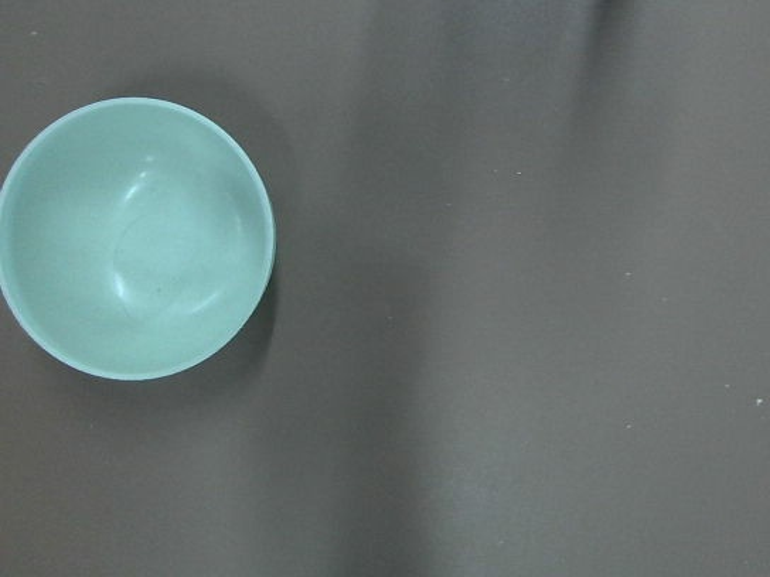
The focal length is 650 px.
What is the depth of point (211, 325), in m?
0.342
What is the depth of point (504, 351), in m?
0.363
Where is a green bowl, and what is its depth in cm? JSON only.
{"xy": [136, 238], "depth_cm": 36.1}
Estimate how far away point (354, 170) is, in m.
0.366
